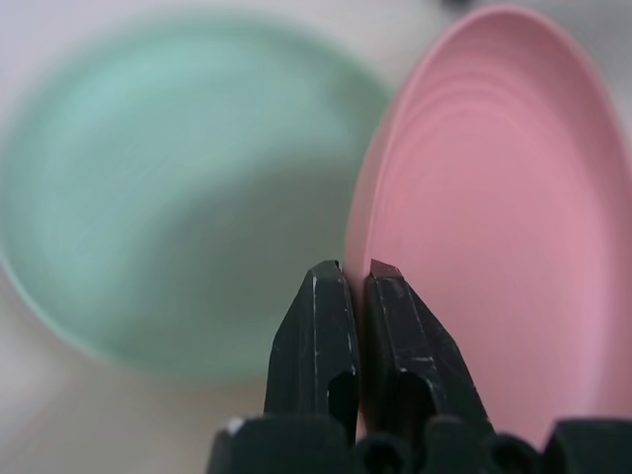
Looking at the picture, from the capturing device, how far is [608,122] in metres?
0.191

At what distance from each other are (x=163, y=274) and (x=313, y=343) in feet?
0.394

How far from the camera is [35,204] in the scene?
0.168 m

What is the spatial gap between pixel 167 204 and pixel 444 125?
12.6 centimetres

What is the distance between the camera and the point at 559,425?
0.176ft

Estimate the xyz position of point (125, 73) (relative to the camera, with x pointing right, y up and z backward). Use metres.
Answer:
(-0.100, 0.087, -0.201)

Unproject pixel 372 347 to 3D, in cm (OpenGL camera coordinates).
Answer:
(1.1, -2.0, -7.3)

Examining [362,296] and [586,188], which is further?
[586,188]

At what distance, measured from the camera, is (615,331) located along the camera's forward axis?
0.183m

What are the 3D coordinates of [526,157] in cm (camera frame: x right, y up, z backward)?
(9.1, 3.6, -16.7)

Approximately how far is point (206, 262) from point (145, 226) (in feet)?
0.107

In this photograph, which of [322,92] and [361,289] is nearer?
[361,289]

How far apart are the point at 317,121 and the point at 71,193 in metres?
0.125

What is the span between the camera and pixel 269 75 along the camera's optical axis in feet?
0.719

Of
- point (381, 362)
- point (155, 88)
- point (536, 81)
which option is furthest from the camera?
point (155, 88)

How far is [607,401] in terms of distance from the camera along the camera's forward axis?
0.558ft

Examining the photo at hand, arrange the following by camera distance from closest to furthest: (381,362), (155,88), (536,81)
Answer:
(381,362), (536,81), (155,88)

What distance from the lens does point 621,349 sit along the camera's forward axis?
0.179 meters

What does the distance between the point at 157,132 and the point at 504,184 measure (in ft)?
0.539

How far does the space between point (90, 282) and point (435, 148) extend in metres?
0.146

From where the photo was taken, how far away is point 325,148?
20.6cm

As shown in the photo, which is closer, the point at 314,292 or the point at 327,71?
the point at 314,292

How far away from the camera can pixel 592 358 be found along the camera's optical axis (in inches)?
7.03
